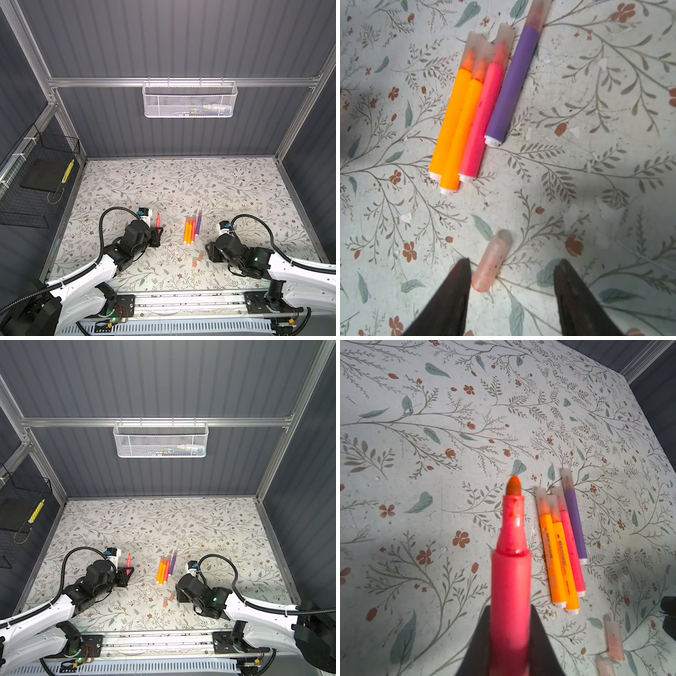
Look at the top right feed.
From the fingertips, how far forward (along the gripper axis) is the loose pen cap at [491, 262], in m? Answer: About 0.035 m.
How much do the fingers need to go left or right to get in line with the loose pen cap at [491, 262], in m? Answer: 0.015 m to the left.
